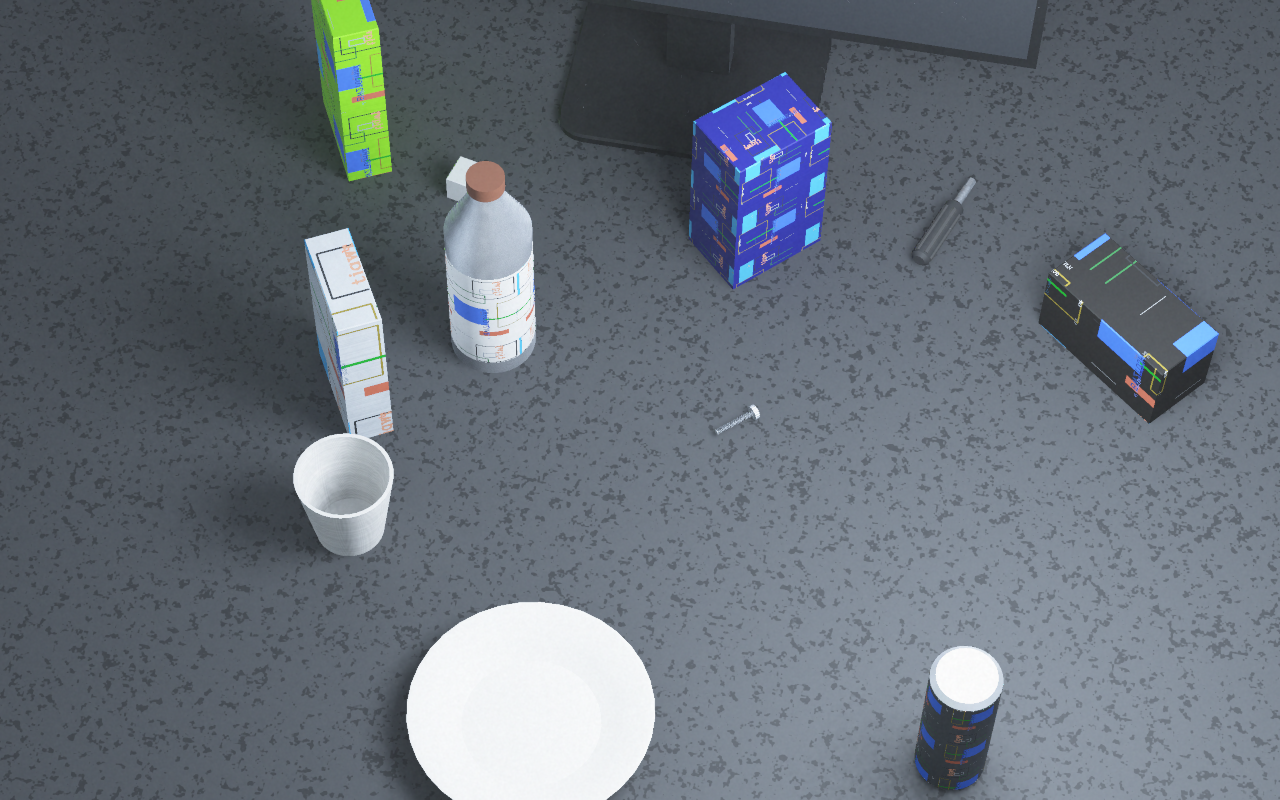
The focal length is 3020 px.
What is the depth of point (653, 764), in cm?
226.9
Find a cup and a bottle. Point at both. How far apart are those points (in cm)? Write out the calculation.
Cup: pixel (345, 491), depth ≈ 238.5 cm
Bottle: pixel (490, 274), depth ≈ 235.1 cm
Difference across the image ≈ 20.6 cm
Depth difference = 238.5 − 235.1 = 3.4 cm
Total distance = √(difference across the image² + depth difference²) = √(20.6² + 3.4²) = 20.9 cm
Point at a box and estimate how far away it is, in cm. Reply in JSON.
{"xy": [349, 333], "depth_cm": 230.2}
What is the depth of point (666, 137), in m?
2.589
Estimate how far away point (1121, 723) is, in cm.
229.2
